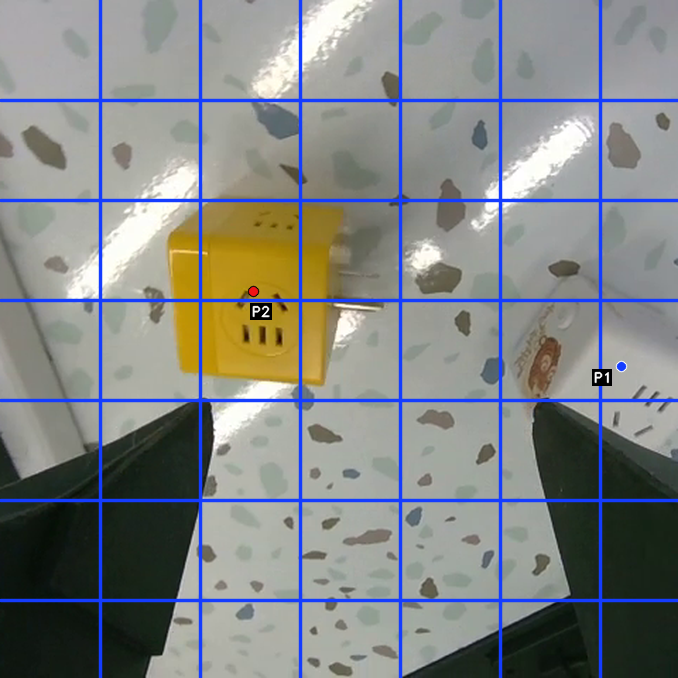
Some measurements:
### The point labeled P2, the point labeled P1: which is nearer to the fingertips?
point labeled P2

